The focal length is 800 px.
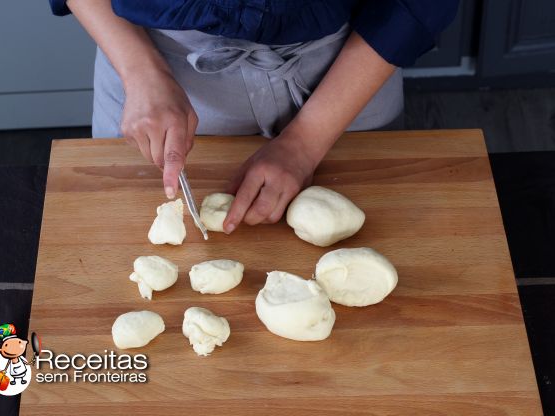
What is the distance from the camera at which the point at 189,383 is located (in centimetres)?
86

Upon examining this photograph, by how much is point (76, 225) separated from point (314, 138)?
0.33 m

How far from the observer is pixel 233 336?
905mm

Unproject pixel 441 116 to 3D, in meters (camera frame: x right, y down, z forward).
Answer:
(0.46, -0.26, 2.23)

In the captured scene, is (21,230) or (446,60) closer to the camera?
(21,230)

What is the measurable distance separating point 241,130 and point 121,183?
21 centimetres

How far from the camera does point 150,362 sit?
884 mm

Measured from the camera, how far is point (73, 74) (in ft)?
6.84

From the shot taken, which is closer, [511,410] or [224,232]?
[511,410]

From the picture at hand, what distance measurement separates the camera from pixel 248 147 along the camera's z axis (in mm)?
1129

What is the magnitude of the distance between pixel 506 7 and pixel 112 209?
1.37 m

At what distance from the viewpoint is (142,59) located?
1075 mm

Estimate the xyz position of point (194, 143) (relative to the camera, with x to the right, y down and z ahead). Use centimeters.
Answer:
(-12, -9, 113)

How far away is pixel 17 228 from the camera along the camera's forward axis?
1310 mm

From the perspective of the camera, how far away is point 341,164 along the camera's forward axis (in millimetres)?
1103

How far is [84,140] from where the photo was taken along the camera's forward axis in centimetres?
114

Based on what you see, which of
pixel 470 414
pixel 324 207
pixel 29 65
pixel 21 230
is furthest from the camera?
pixel 29 65

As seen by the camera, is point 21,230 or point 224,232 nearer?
point 224,232

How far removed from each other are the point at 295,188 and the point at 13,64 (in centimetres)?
128

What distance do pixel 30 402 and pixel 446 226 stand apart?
0.54 m

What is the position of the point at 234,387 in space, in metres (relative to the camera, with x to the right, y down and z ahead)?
(-0.05, 0.19, 0.86)

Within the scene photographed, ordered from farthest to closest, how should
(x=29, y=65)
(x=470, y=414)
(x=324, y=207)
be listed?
(x=29, y=65) → (x=324, y=207) → (x=470, y=414)

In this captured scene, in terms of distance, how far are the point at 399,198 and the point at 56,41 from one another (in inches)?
49.4
